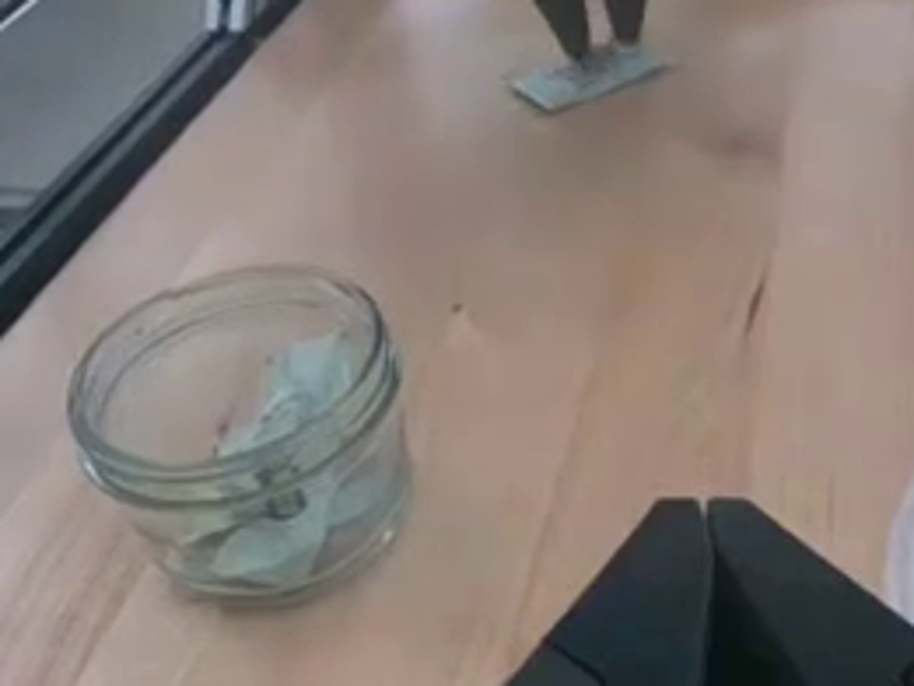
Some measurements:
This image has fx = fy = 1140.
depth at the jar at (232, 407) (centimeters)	26.9
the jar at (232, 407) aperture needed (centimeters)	6.5
